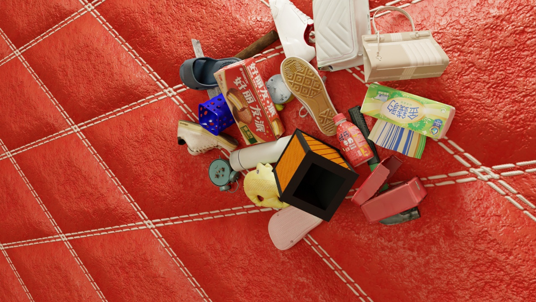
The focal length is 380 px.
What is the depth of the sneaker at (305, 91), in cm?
104.0
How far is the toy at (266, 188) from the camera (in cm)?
113.4
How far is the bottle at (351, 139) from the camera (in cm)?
97.8
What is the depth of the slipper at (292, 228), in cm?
110.6
